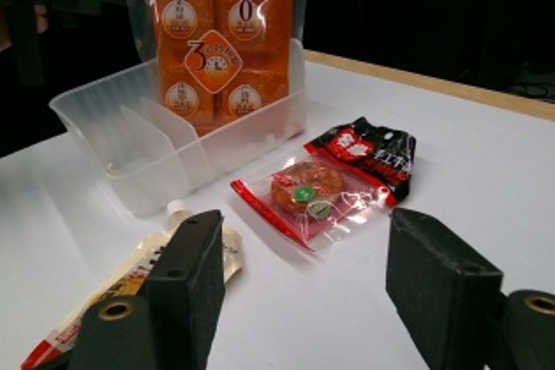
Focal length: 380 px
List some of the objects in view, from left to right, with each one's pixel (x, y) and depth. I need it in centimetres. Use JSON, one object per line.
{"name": "clear plastic bin", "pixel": [150, 157], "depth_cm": 42.8}
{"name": "orange plastic package", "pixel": [221, 62], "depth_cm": 39.5}
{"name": "red black snack package", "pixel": [383, 157], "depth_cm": 33.5}

